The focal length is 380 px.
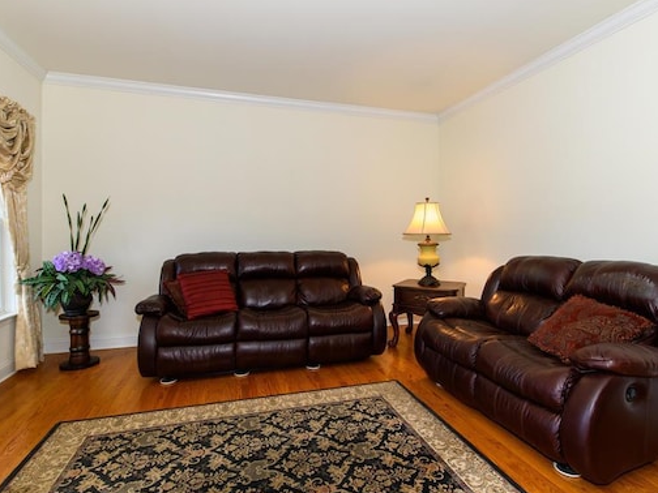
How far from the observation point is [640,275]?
2232 mm

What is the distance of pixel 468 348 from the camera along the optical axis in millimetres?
2499

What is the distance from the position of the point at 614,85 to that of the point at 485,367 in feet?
7.41

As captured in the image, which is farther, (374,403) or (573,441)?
(374,403)

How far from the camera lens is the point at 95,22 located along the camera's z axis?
272 cm

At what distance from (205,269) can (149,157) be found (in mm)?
1381

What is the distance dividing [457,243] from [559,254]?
1.39m

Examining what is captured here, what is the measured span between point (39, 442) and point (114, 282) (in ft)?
5.91

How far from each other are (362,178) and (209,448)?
3.36m

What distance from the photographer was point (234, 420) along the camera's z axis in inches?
95.6

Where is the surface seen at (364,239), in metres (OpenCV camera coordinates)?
(0.44, -0.09, 4.65)

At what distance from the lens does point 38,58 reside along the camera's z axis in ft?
10.7

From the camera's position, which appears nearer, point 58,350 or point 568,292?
point 568,292

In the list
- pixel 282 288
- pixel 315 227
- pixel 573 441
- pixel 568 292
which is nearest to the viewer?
pixel 573 441

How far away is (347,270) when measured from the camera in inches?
158

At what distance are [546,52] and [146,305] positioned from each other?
393cm

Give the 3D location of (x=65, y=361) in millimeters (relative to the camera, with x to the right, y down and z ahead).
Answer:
(-2349, 1029, 3391)

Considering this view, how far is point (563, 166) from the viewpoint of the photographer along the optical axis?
3.14 m

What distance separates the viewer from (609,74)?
9.02 feet

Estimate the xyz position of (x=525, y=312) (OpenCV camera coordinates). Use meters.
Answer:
(1.45, 0.48, 2.79)

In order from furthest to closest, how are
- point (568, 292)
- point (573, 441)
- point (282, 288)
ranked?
point (282, 288) → point (568, 292) → point (573, 441)

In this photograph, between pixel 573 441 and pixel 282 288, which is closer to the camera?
pixel 573 441

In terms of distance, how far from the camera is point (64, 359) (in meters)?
3.54
